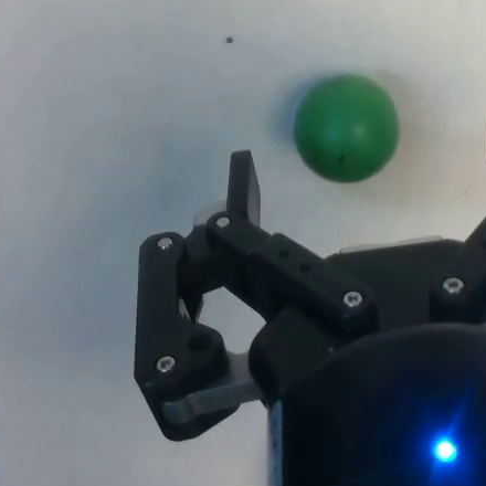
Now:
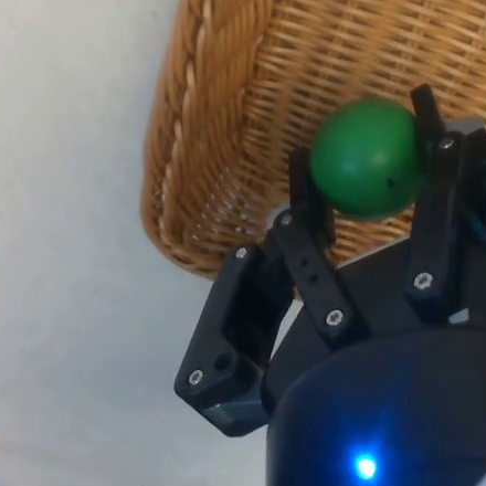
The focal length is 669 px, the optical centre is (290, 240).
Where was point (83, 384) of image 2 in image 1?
out of view
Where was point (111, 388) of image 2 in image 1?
out of view
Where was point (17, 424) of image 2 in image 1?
out of view
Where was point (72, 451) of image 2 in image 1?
out of view
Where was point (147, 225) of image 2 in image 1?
out of view
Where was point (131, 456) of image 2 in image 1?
out of view
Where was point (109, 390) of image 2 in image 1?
out of view
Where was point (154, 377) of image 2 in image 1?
out of view
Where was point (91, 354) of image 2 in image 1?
out of view
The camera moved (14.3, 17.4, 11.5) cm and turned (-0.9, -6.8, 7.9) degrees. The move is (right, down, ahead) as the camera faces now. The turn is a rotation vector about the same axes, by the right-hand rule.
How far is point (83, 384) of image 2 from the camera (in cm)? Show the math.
Same point in image 1: out of view, so can't triangulate
Depth by eye ≈ 45.2 cm
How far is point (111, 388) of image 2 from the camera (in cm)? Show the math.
Same point in image 1: out of view, so can't triangulate
Depth by eye ≈ 45.2 cm
